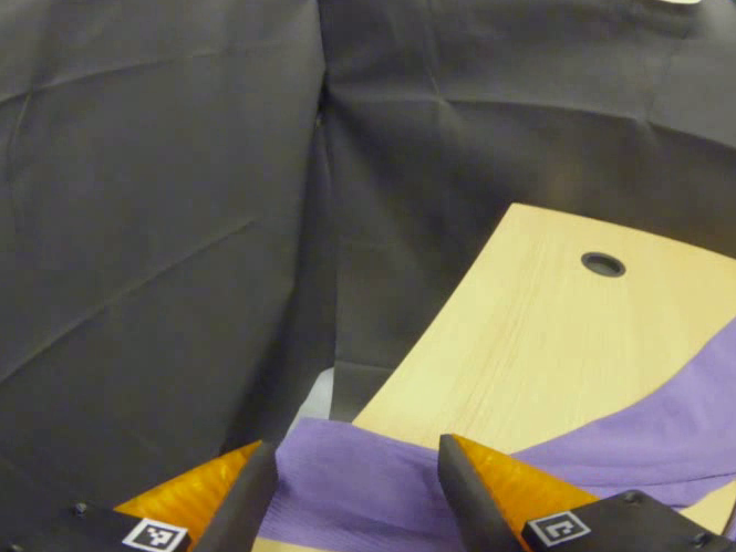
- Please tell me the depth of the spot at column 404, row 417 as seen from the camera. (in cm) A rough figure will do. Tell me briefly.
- 22 cm.
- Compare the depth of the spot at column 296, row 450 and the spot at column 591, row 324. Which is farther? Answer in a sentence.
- That would be the spot at column 591, row 324.
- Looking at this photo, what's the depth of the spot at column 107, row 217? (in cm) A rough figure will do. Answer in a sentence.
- Its depth is about 45 cm.
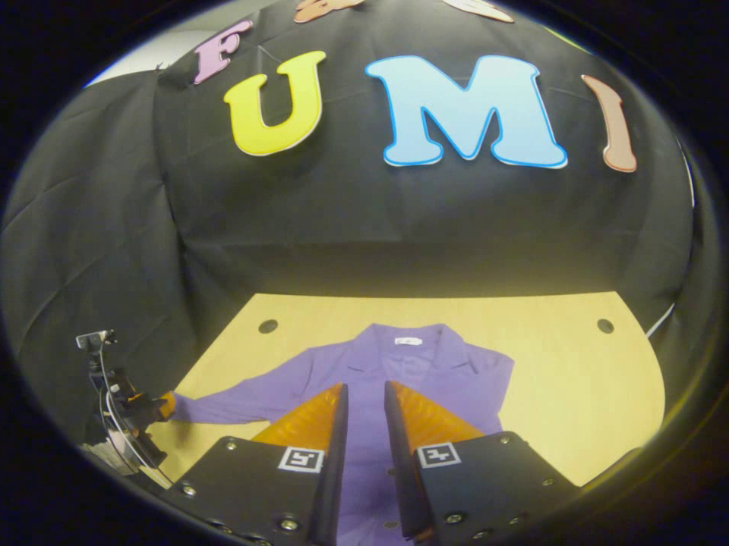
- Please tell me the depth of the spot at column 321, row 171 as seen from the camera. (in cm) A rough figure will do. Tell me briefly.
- 51 cm.
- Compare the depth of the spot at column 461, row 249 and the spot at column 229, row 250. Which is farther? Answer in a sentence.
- That would be the spot at column 229, row 250.
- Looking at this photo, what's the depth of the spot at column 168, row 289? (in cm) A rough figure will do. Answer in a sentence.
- Its depth is about 71 cm.
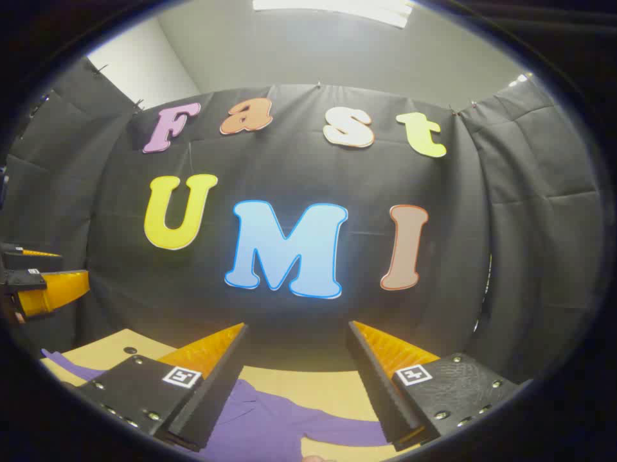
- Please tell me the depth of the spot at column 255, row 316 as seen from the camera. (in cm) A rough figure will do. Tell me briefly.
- 60 cm.
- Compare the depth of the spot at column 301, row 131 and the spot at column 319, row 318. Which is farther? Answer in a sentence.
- That would be the spot at column 301, row 131.
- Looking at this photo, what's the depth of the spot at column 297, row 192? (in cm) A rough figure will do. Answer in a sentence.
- Its depth is about 67 cm.
